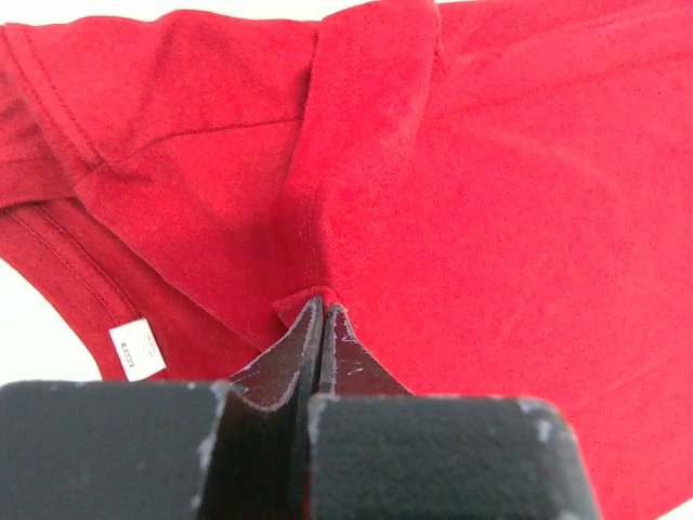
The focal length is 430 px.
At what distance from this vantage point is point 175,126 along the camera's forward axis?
0.200 m

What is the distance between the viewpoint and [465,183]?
25.6 cm

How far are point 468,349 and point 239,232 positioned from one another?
0.506 ft

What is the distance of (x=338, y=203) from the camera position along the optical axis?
201mm

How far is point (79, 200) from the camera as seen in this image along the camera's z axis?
0.638ft

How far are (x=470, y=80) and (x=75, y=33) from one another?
0.205 m

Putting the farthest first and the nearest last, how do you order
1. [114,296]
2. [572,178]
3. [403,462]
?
[572,178], [114,296], [403,462]

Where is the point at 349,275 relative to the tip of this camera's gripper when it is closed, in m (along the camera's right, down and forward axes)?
(0.008, -0.011, 0.064)

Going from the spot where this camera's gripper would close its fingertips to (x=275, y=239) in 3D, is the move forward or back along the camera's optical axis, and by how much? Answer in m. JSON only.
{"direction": "forward", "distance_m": 0.065}

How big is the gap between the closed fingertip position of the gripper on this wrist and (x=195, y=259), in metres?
0.087

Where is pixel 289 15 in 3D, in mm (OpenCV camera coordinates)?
(-30, -132, 224)

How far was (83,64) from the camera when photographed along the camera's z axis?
19.0 centimetres

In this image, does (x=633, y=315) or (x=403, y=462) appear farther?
(x=633, y=315)

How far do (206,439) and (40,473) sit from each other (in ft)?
0.037

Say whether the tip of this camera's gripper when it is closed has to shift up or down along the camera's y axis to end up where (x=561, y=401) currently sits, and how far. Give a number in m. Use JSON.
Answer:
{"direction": "down", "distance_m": 0.077}

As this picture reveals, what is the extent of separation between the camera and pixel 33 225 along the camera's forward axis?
19.0 centimetres

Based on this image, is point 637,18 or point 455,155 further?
point 637,18

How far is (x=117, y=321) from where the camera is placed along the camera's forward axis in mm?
197

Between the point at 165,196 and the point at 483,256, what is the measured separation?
7.26 inches

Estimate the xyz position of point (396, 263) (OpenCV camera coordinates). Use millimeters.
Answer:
(30, 1, 243)

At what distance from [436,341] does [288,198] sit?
12.2cm

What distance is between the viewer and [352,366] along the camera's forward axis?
8.9 centimetres

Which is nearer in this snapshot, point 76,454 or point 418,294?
point 76,454

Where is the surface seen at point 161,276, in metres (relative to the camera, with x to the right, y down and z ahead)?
(-0.088, 0.007, 0.203)

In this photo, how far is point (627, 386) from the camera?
305 mm

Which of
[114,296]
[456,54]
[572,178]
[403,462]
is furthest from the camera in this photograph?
[572,178]

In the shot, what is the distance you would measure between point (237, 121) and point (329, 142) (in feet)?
0.158
